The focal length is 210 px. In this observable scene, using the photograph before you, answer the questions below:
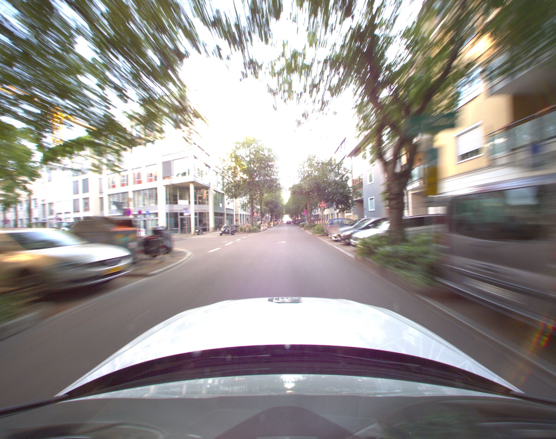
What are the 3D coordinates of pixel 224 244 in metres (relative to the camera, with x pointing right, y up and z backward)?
(-3.78, -1.73, -13.65)

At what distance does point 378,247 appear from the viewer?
7082 mm

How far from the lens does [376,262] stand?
19.4ft

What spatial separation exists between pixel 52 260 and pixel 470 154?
16599 millimetres

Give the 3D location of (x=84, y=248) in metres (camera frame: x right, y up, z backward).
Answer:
(-4.70, -0.70, -4.96)

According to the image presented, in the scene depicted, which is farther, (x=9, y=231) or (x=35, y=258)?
(x=9, y=231)

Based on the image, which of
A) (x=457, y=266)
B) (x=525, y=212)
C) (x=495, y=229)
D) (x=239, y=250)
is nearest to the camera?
(x=525, y=212)

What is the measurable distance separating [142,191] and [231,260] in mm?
28067

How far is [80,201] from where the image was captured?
3553 cm

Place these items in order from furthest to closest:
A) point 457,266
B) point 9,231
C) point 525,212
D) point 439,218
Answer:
point 9,231 > point 439,218 > point 457,266 > point 525,212

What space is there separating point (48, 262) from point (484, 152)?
14257mm

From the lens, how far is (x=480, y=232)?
110 inches

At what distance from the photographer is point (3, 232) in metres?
4.69

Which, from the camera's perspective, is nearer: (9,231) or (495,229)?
(495,229)

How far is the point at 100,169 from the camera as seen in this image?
745cm

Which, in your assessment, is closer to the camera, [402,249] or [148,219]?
[402,249]

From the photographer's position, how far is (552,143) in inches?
254

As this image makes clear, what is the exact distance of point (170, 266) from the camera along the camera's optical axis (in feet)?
24.1

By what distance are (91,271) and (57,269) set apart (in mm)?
511

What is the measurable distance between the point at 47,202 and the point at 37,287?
54705mm

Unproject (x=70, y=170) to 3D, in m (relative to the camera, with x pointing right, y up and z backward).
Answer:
(-6.03, 1.33, -5.93)

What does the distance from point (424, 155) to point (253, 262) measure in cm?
583

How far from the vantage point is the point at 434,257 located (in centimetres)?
382
